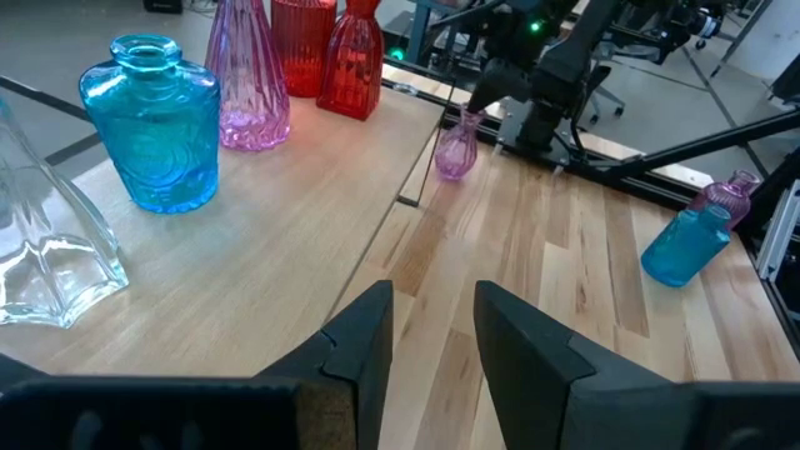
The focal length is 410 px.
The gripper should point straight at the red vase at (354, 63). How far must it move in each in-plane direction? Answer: 5.5 cm left, 7.1 cm up.
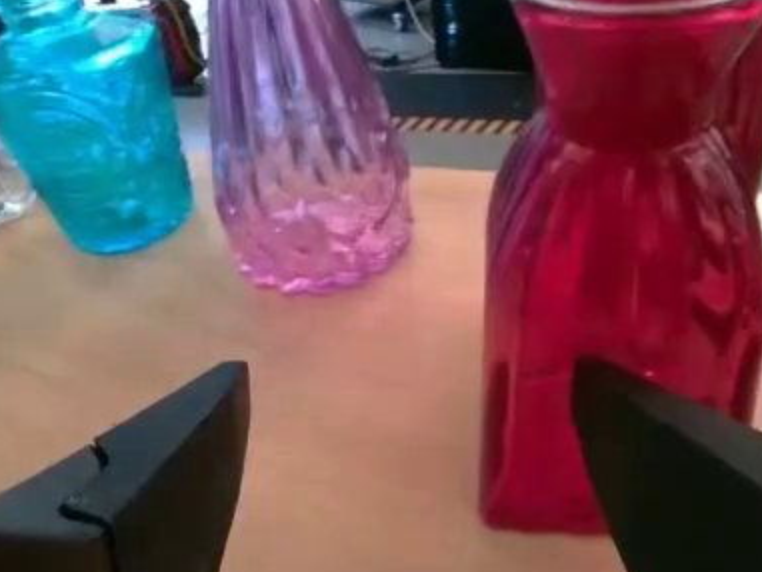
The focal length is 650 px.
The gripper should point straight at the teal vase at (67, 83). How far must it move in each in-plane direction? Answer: 10.5 cm left, 4.0 cm up.
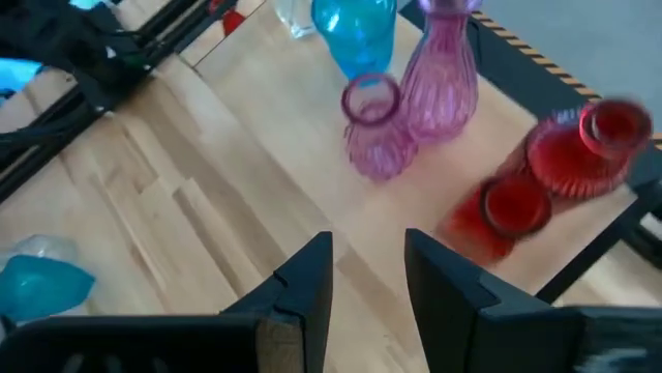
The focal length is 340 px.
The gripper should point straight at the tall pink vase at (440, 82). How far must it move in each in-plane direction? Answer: 6.3 cm right, 4.1 cm up.
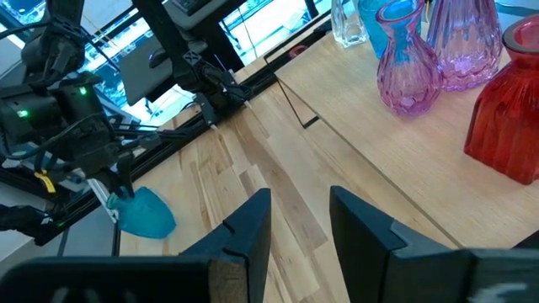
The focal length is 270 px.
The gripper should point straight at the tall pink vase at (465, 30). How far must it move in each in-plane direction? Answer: 16.2 cm right, 7.3 cm up.
